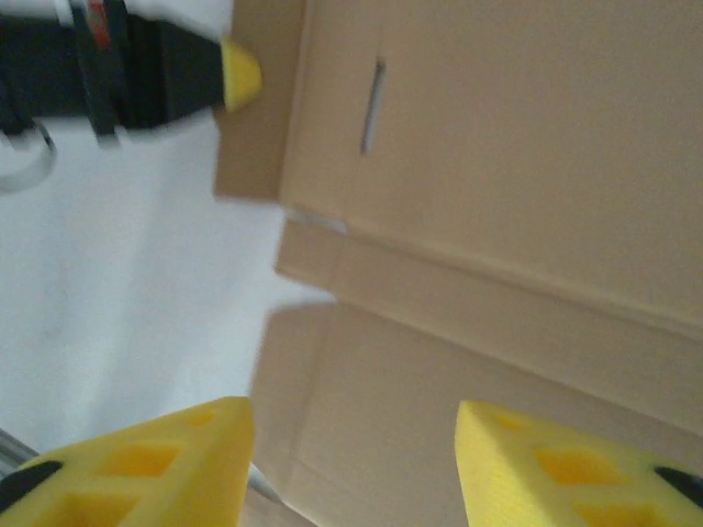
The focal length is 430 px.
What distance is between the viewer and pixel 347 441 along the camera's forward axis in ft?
0.981

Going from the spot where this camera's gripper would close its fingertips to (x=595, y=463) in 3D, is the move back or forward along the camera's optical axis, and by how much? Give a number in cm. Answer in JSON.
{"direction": "back", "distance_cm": 2.6}

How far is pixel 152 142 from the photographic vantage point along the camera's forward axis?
15.15 inches

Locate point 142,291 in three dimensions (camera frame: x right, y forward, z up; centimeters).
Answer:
(-19.0, 39.5, -2.6)

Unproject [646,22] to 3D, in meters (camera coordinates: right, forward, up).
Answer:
(0.150, 0.216, 0.122)

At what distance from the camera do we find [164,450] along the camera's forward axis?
7.1 centimetres

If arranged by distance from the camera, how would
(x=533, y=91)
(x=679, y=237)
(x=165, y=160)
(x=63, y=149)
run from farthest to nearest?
(x=63, y=149) > (x=165, y=160) > (x=533, y=91) > (x=679, y=237)

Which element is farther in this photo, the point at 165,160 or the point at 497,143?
the point at 165,160

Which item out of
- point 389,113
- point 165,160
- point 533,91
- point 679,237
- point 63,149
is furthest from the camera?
point 63,149

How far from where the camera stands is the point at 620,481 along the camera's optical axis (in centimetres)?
6.1

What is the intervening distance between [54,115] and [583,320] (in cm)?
30.0

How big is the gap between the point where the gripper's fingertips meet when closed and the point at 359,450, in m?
0.222

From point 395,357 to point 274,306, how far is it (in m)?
0.102

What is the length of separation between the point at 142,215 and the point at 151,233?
0.066ft

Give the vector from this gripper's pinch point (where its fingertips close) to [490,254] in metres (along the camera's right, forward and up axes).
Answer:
(0.082, 0.160, 0.039)

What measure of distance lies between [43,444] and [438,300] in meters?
0.483

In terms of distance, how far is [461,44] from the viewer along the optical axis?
25.9cm

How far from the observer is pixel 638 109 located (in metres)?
0.218

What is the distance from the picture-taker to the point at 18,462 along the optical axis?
0.508 metres

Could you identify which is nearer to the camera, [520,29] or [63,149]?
[520,29]

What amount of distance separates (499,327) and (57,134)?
47.9cm

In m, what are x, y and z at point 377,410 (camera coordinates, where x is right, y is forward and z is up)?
(0.019, 0.288, -0.098)

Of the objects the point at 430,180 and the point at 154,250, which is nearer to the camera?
the point at 430,180

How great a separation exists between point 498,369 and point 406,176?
0.130 meters

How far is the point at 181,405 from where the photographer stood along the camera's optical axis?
0.375 m

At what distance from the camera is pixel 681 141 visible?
0.210m

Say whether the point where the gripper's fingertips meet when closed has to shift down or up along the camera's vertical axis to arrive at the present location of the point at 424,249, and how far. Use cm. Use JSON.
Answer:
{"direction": "up", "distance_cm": 4.2}
